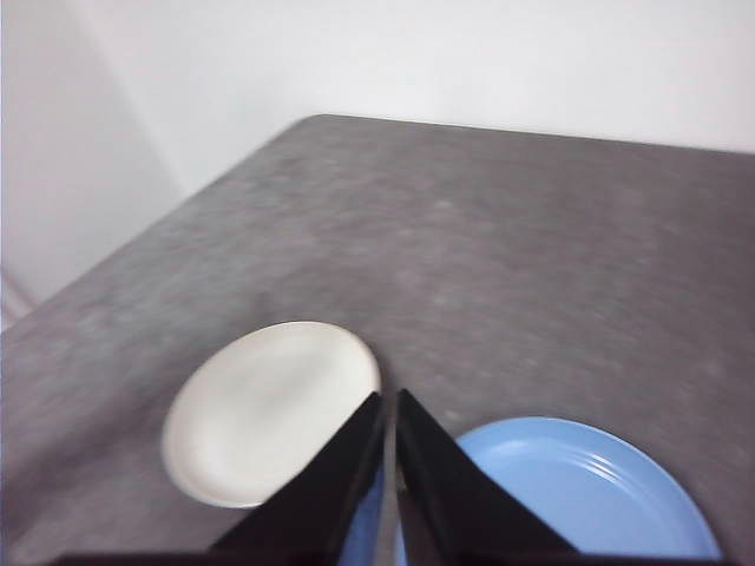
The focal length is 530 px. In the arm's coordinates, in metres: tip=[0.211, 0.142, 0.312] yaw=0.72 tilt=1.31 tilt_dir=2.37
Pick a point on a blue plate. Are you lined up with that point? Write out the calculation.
Blue plate: pixel (578, 488)
Spot straight below the gripper: below the image
Error right in the image ~ 0.069 m
Error up in the image ~ 0.142 m
Image right, in the arm's axes = (cos(yaw), sin(yaw)) = (cos(0.72), sin(0.72)) = (0.752, 0.659)
Image up, in the arm's axes = (-sin(yaw), cos(yaw)) = (-0.659, 0.752)
Move = error right * image right + error up * image up = 0.069 * (0.752, 0.659) + 0.142 * (-0.659, 0.752) = (-0.042, 0.152) m
New position = tip + move = (0.211, 0.142) + (-0.042, 0.152) = (0.169, 0.294) m
Length of the move = sqrt((-0.042)**2 + 0.152**2) = 0.158 m
Lined up (within 0.02 m)? 0.158 >= 0.02, so no
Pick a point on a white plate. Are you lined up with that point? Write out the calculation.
White plate: pixel (266, 407)
Spot straight below the gripper: below the image
Error right in the image ~ -0.192 m
Error up in the image ~ 0.255 m
Image right, in the arm's axes = (cos(yaw), sin(yaw)) = (cos(0.72), sin(0.72)) = (0.752, 0.659)
Image up, in the arm's axes = (-sin(yaw), cos(yaw)) = (-0.659, 0.752)
Move = error right * image right + error up * image up = -0.192 * (0.752, 0.659) + 0.255 * (-0.659, 0.752) = (-0.312, 0.065) m
New position = tip + move = (0.211, 0.142) + (-0.312, 0.065) = (-0.101, 0.207) m
Length of the move = sqrt((-0.312)**2 + 0.065**2) = 0.319 m
Lined up (within 0.02 m)? 0.319 >= 0.02, so no
